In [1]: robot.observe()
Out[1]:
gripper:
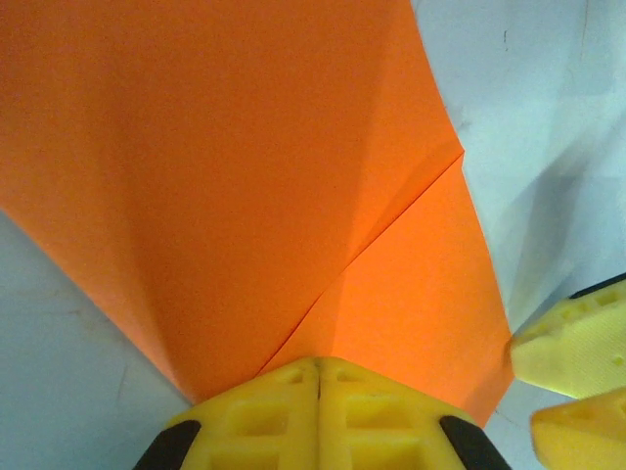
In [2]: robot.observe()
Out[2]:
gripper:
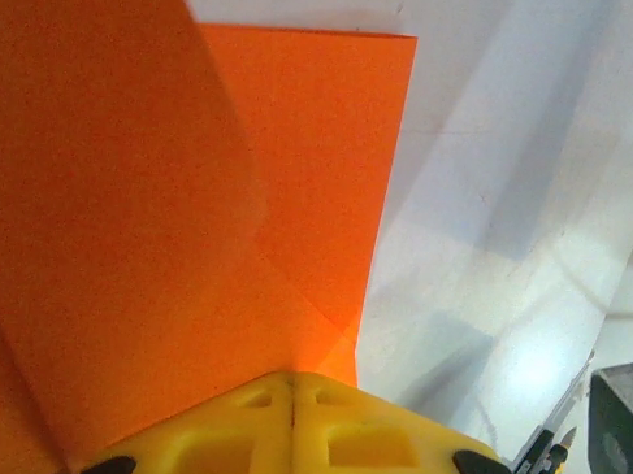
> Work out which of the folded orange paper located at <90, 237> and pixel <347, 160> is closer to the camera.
The folded orange paper located at <90, 237> is nearer.
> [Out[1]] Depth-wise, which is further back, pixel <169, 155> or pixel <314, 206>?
I'd go with pixel <314, 206>.
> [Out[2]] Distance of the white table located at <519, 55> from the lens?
Approximately 0.13 metres.
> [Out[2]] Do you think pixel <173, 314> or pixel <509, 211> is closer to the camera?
Pixel <173, 314> is in front.
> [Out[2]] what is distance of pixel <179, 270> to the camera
Looks like 0.06 metres.
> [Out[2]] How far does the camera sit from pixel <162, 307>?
It's 0.06 metres away.
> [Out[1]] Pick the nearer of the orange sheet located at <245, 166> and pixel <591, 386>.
Going with the orange sheet located at <245, 166>.
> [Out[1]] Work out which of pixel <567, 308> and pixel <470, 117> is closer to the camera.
Pretty sure it's pixel <470, 117>.
